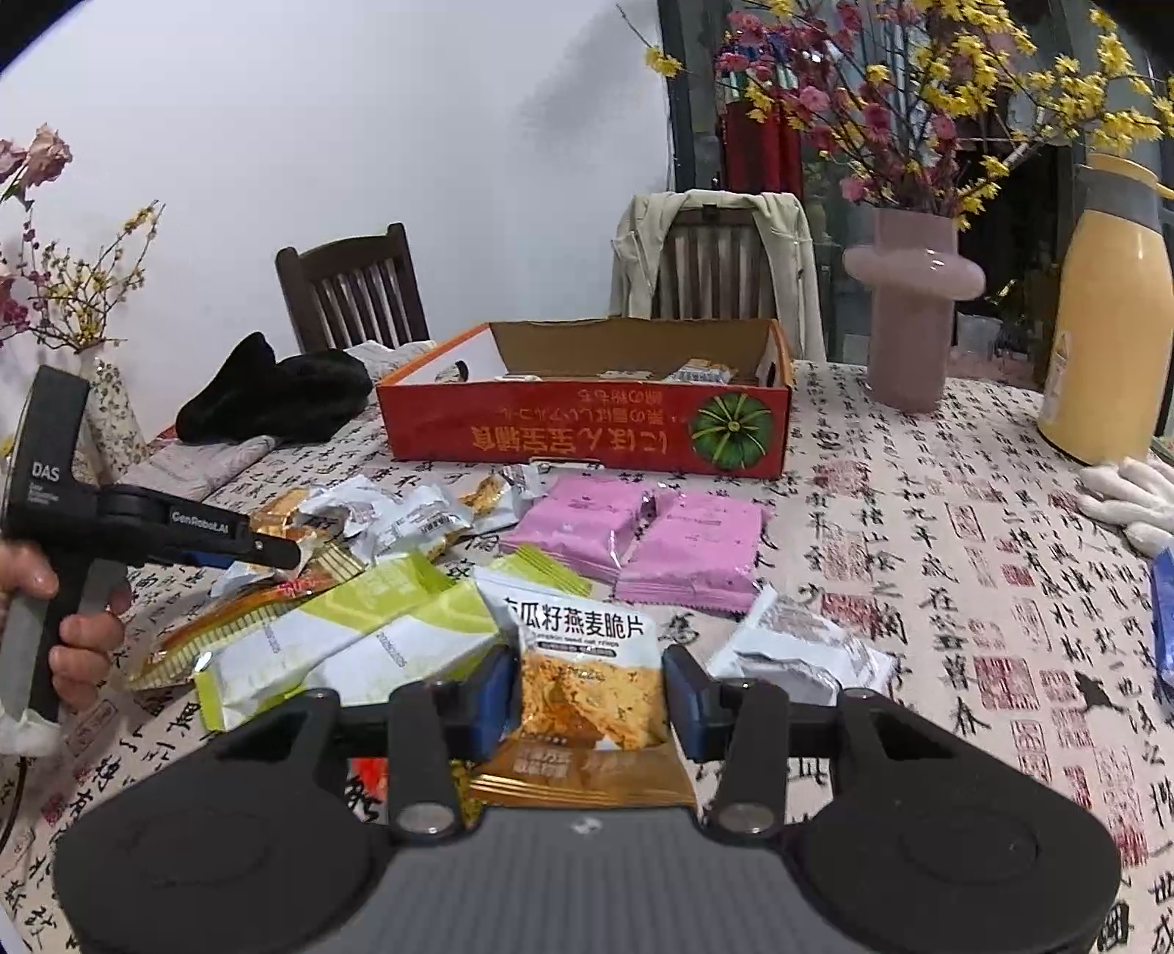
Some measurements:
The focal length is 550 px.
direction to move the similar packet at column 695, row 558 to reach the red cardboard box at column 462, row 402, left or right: left
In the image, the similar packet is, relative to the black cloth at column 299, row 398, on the right.
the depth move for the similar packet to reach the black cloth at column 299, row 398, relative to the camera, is farther
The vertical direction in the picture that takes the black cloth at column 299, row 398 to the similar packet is down.
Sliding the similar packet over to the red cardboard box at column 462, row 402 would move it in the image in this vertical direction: up.
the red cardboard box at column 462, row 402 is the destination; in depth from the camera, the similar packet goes farther
